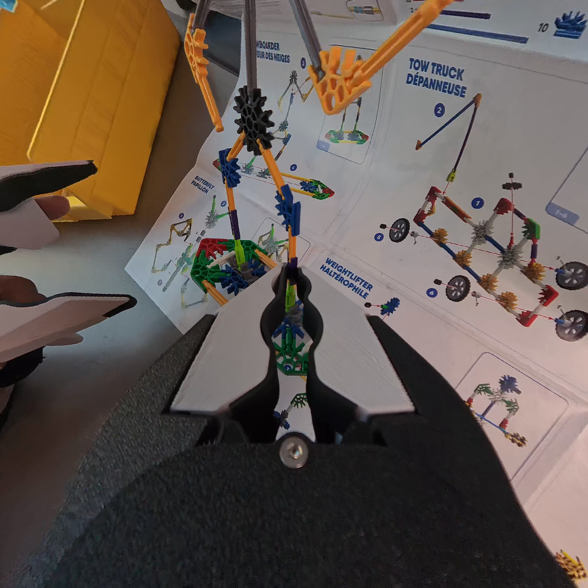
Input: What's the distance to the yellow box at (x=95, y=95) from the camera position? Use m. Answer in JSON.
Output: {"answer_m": 0.241}
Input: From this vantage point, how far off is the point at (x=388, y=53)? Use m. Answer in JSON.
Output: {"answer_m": 0.076}
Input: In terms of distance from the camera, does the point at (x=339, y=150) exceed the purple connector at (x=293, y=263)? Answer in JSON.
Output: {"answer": true}
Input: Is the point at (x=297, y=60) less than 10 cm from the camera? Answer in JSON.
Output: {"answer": false}
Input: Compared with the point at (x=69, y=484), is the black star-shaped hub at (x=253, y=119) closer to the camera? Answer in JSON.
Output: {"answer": true}
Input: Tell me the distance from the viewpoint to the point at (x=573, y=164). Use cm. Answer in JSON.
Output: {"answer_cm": 10.2}
